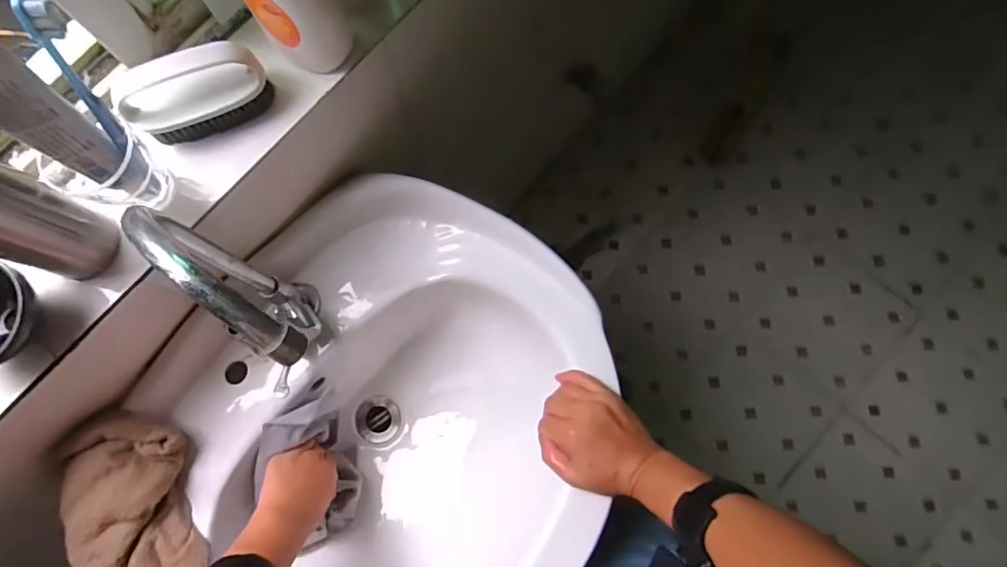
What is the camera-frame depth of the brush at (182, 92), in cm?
44.4
